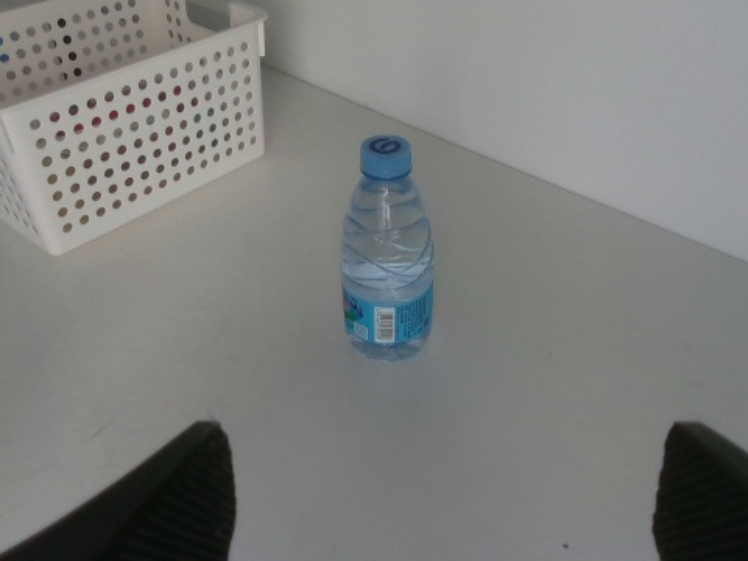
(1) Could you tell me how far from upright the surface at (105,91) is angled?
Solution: 12°
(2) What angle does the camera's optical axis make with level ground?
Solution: 39°
